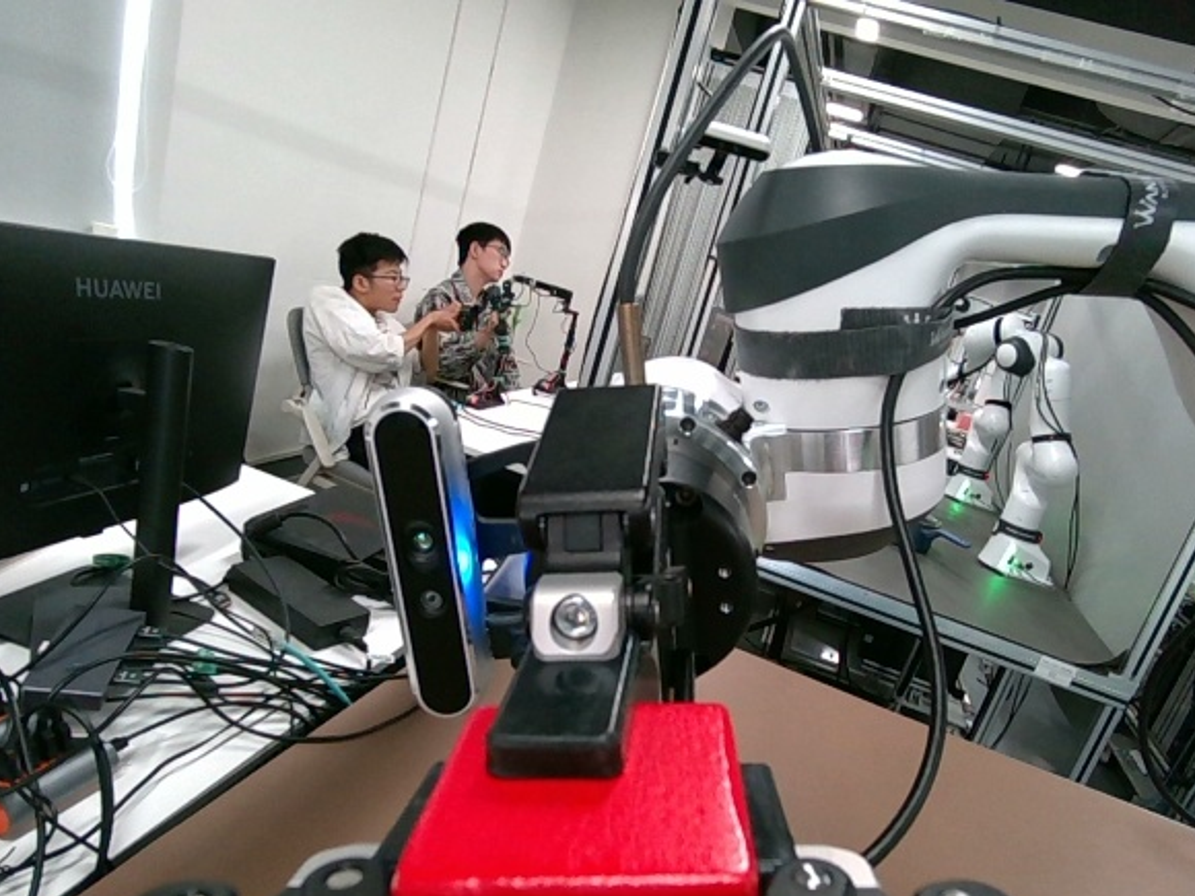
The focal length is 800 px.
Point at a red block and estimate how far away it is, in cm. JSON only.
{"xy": [534, 884], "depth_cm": 10.3}
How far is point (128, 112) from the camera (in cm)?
235.5
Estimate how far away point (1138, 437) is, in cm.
224.1
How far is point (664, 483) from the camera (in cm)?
21.8
